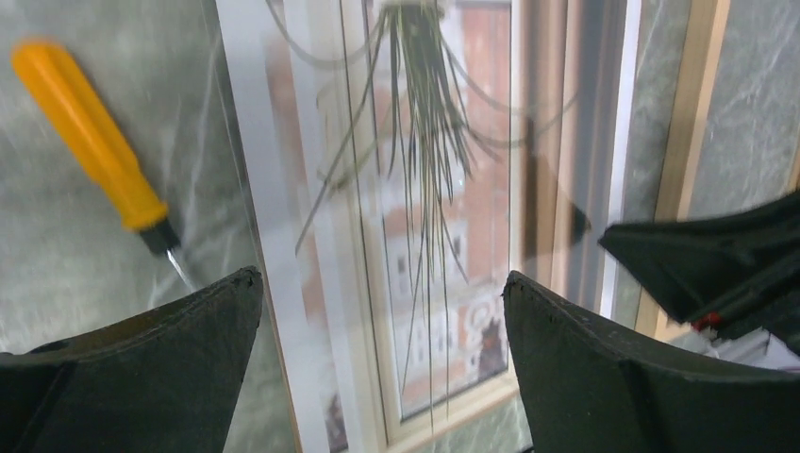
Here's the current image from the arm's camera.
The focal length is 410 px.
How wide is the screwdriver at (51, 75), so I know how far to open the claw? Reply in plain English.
Close to 1.8 cm.
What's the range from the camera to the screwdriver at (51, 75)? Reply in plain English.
Around 14.2 cm.
